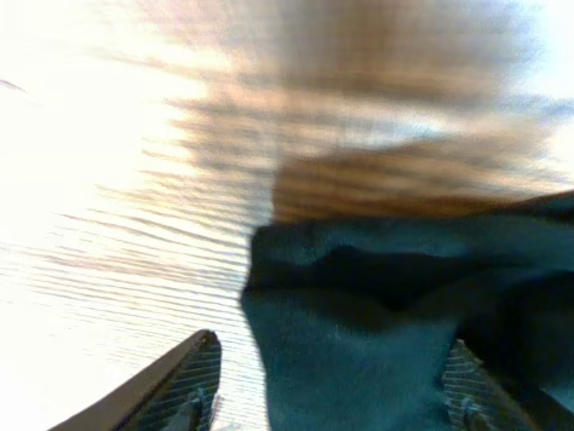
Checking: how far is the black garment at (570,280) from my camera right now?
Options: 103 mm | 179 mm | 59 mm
103 mm
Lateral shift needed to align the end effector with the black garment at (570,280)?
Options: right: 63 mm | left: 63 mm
right: 63 mm
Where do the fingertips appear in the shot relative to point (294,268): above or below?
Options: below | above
below
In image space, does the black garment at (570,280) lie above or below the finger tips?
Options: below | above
above
